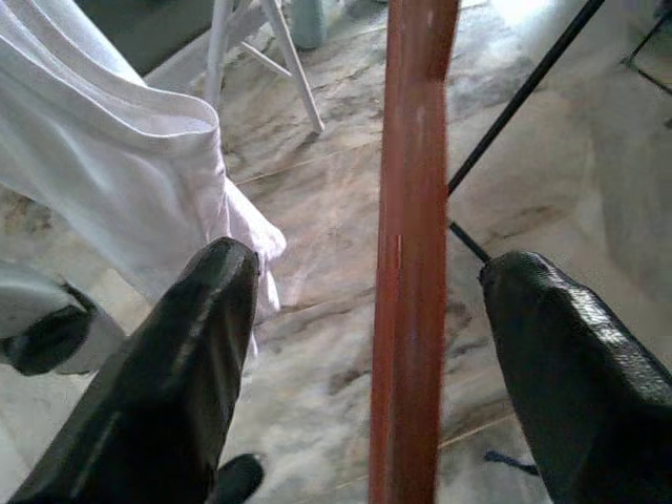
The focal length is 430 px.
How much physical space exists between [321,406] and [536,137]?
2.418 feet

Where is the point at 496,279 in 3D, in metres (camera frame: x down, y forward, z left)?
(0.007, 0.095, -0.036)

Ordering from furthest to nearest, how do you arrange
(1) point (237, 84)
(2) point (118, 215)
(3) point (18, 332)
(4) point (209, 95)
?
(1) point (237, 84) > (4) point (209, 95) > (3) point (18, 332) > (2) point (118, 215)

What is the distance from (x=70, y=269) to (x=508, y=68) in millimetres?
1074

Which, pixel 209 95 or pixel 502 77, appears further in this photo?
pixel 502 77

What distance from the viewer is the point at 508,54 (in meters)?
1.025

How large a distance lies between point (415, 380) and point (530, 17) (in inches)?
49.57

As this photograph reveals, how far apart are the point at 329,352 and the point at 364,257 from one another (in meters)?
0.199

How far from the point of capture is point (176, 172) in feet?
1.015

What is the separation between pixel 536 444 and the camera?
0.254 ft

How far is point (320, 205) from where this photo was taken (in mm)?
891

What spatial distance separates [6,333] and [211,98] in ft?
1.210

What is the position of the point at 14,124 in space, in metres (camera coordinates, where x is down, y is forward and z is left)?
(-0.072, 0.244, 0.186)

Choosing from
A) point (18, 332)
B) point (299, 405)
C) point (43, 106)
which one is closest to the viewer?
point (43, 106)

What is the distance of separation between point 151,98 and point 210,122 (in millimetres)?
41

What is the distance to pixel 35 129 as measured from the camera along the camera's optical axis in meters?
0.249

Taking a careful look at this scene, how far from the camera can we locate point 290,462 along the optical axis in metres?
0.715

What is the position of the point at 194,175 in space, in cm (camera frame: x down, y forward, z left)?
(-5.5, 32.0, 10.7)

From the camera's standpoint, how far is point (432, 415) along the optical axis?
0.070 m

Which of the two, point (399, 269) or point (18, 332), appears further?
point (18, 332)

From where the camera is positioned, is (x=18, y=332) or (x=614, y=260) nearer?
(x=18, y=332)

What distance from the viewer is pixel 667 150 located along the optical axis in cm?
93.4

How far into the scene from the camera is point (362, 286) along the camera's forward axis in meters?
0.832
